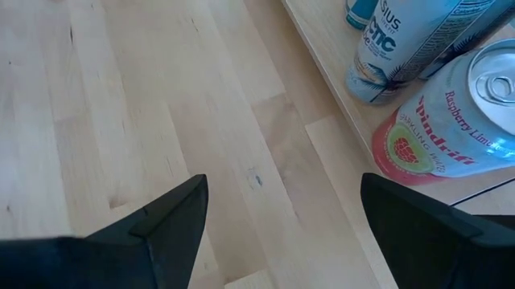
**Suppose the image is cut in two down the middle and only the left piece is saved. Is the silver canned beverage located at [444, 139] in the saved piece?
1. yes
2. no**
2

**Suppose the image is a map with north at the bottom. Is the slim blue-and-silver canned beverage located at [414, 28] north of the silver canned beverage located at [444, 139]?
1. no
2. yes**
1

